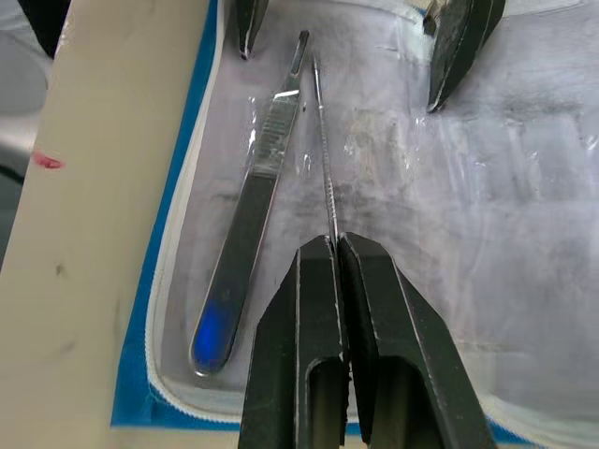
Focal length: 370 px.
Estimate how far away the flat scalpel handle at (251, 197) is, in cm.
12.3
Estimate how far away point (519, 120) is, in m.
0.141
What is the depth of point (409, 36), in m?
0.154
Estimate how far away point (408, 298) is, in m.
0.068
